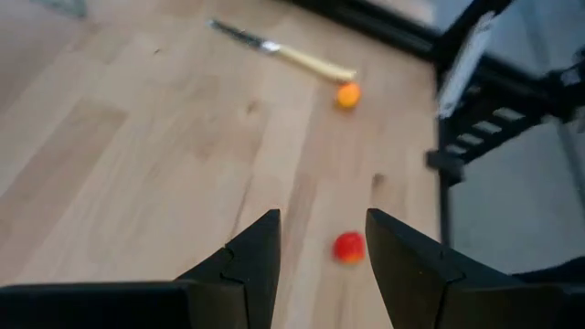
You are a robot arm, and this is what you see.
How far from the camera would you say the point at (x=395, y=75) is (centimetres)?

45.9 centimetres.

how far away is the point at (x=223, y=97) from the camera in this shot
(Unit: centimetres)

34.8 centimetres.

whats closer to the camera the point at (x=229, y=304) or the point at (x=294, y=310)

The point at (x=229, y=304).

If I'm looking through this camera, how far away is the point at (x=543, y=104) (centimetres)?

52.0 centimetres.

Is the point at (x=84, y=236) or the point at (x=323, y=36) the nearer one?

The point at (x=84, y=236).

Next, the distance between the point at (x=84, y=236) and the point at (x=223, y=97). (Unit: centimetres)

19.7 centimetres.

